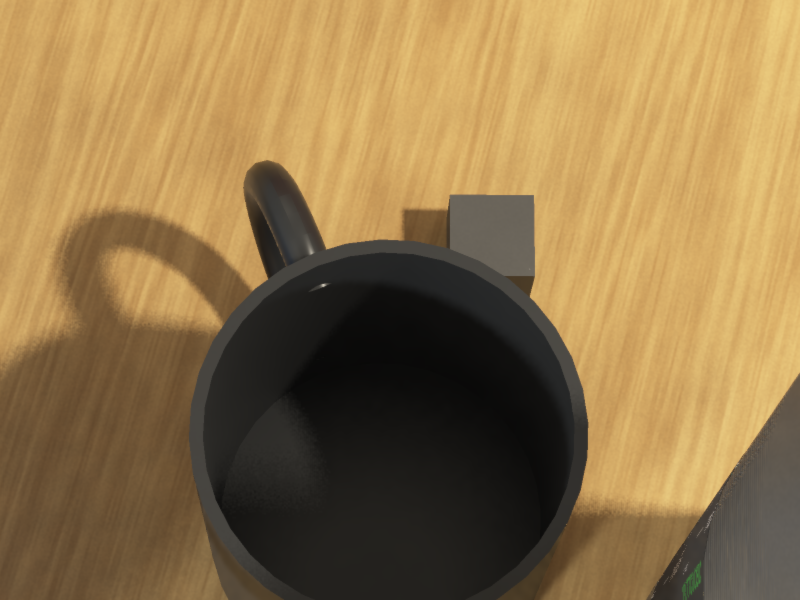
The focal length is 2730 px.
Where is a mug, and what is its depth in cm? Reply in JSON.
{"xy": [382, 421], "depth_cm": 68.9}
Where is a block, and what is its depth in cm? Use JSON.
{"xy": [495, 233], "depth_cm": 68.5}
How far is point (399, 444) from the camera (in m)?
0.688
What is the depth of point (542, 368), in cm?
61.4
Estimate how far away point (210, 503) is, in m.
0.582
